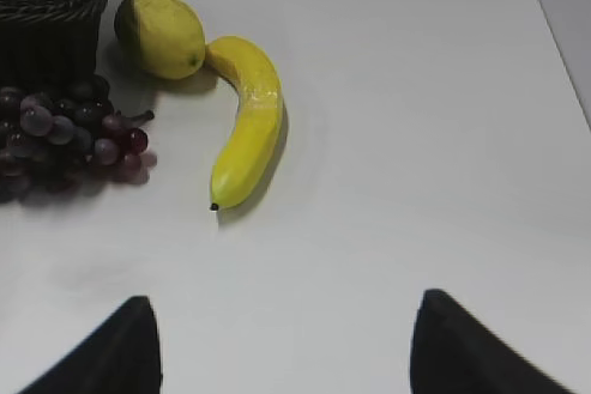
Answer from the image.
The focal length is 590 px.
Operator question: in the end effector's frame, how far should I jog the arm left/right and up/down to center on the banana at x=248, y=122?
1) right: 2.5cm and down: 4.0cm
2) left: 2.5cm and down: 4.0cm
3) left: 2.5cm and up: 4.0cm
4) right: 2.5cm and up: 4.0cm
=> 2
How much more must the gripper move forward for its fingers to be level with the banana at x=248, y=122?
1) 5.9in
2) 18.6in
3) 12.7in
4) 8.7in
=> 3
